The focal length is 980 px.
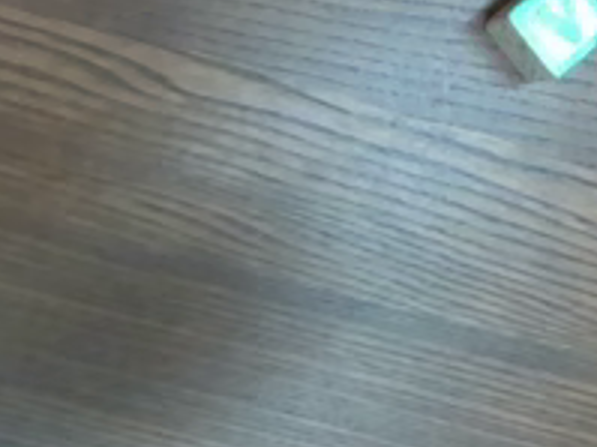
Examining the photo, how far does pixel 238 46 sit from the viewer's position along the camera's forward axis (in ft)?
1.185

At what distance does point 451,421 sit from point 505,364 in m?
0.031

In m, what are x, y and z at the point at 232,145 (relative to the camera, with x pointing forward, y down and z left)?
(0.364, -0.029, 0.024)

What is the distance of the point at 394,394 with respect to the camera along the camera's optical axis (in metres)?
0.378

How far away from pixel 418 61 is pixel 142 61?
101mm

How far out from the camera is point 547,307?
0.381m

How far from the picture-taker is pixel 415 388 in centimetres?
37.9

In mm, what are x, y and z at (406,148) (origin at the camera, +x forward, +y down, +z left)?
(370, -28, -41)

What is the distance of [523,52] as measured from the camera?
0.349m

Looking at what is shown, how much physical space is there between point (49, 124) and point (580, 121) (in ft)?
0.653

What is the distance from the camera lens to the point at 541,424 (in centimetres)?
38.5

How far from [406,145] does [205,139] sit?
2.96 inches

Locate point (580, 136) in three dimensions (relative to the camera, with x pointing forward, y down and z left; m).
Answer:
(0.375, -0.034, -0.110)

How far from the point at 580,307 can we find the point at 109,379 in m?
0.185

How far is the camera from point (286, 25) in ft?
1.188

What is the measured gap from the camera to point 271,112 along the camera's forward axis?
0.365 m

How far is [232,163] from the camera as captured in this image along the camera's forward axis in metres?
0.365

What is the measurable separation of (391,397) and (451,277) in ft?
0.172
